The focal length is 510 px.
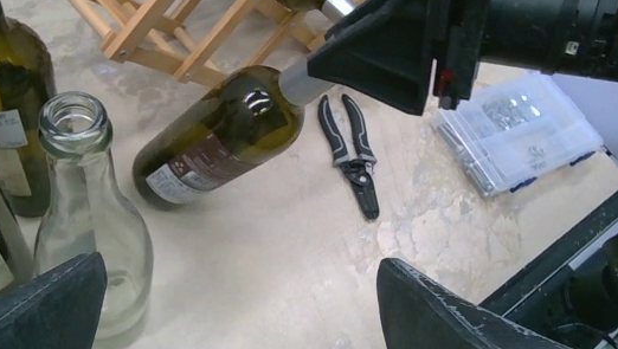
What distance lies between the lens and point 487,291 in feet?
1.956

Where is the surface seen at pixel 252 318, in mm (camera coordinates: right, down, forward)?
(-56, 142, 498)

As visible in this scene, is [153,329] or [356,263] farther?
[356,263]

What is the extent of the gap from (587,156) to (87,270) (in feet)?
2.373

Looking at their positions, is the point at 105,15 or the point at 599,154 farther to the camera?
the point at 599,154

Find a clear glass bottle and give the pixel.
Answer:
[89,213]

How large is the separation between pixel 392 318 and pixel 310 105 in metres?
0.543

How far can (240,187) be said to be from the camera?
568mm

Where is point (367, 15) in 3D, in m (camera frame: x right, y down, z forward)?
(0.033, -0.092, 0.301)

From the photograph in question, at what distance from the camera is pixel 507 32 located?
0.257m

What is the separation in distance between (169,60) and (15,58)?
17.4 centimetres

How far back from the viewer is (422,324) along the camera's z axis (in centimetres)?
10.8

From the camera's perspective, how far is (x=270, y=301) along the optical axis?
513 millimetres

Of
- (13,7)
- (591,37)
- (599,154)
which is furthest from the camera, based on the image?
(599,154)

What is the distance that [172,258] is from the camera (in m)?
0.504

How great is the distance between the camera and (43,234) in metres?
0.294

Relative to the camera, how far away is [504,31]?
0.257 m

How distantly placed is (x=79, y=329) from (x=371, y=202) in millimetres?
493
